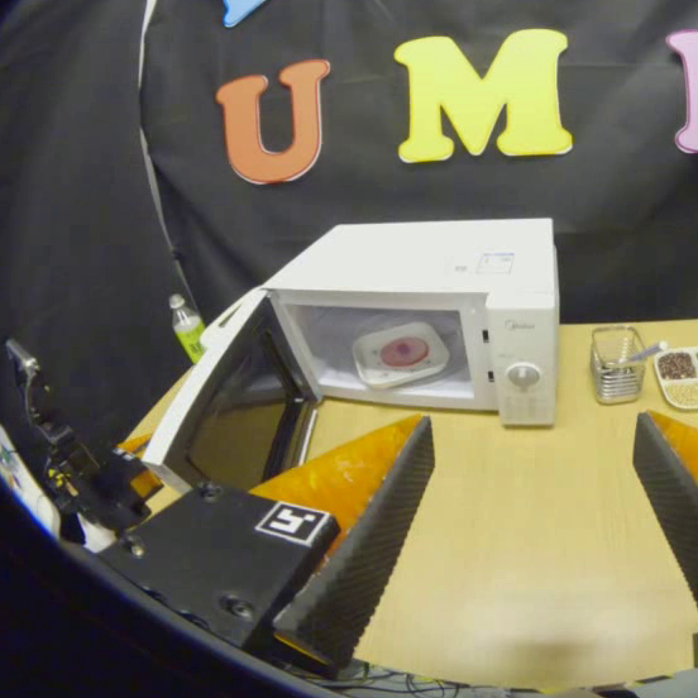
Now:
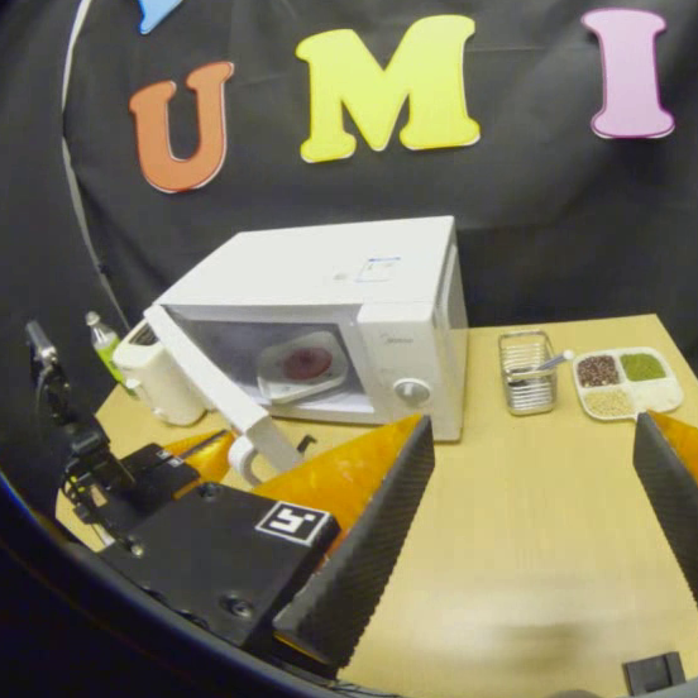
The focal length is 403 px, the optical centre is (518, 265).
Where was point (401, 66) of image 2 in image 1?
[498, 75]
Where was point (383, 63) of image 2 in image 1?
[481, 72]
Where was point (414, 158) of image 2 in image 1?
[509, 163]
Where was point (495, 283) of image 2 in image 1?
[583, 284]
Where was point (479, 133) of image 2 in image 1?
[572, 143]
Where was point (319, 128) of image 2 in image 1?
[418, 130]
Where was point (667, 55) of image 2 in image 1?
out of view
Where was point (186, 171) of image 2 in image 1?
[278, 164]
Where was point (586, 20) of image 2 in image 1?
[670, 41]
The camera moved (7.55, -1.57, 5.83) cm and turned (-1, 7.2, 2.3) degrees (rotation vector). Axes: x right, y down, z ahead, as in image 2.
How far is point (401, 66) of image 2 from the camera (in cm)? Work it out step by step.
Same point in image 1: (498, 75)
Lens distortion: too large to triangulate
Estimated depth ≈ 66.7 cm
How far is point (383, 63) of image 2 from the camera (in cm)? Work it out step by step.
Same point in image 1: (481, 72)
Lens distortion: too large to triangulate
Estimated depth ≈ 66.3 cm
